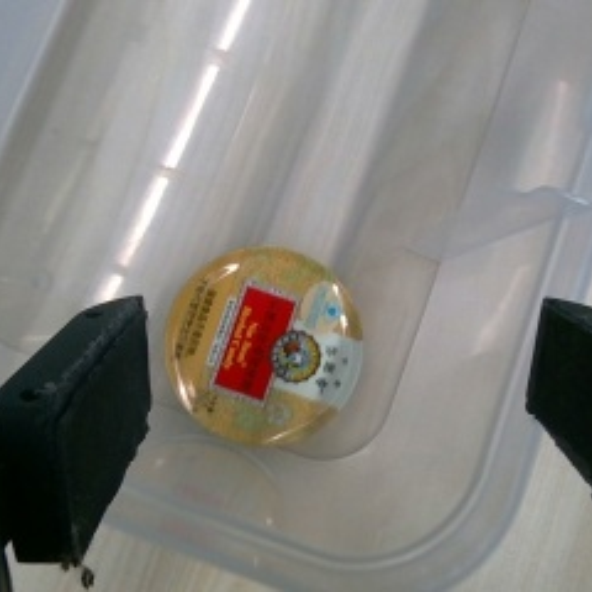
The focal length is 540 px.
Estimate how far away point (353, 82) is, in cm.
22.4
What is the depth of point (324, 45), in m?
0.225
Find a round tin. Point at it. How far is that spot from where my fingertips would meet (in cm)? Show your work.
Where the fingertips would meet: at (342, 326), depth ≈ 11.2 cm
Round tin: at (265, 346), depth ≈ 18.6 cm
Forward = object depth − fingertip depth = 18.6 − 11.2 = 7.4 cm
Right of the fingertips ≈ -2.0 cm
Down from the fingertips ≈ 1.1 cm
Straight-line distance = √(forward² + right² + down²) = √(7.4² + (-2.0)² + 1.1²) = 7.7 cm
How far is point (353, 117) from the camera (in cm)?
22.3
